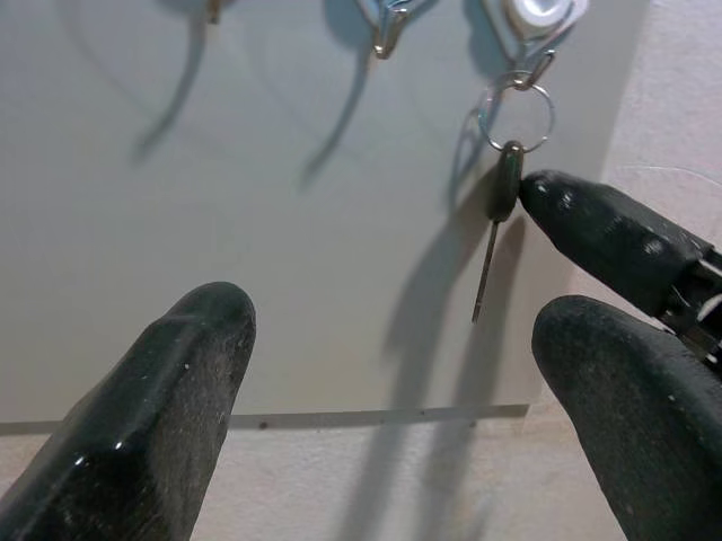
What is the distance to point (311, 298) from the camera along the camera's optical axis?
21.0cm

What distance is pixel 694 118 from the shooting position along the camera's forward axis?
0.25m

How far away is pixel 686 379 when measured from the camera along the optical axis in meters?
0.07

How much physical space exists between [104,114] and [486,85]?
0.510 feet

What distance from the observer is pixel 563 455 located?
0.967ft

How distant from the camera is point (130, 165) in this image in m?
0.17

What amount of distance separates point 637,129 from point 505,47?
0.299 ft

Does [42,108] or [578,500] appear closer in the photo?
[42,108]

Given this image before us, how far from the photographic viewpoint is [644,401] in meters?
0.07

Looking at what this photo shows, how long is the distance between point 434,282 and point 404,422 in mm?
82

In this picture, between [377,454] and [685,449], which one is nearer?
[685,449]

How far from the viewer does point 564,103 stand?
21.6 cm

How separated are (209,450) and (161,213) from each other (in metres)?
0.13

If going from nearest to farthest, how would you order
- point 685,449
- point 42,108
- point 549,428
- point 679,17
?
point 685,449 → point 42,108 → point 679,17 → point 549,428

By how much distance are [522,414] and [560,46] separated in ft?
0.65

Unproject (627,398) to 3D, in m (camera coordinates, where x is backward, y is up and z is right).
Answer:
(-0.072, -0.020, 0.041)

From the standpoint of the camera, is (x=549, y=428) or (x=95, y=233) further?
(x=549, y=428)

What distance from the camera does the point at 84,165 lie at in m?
0.17

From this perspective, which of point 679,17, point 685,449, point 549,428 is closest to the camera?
point 685,449

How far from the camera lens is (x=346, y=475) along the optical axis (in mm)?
251

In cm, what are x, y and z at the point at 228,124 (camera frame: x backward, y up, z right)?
(-17.9, 5.7, -5.5)

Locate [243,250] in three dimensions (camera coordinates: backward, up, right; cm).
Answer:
(-19.5, 0.8, -5.3)

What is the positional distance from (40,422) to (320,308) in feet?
0.43
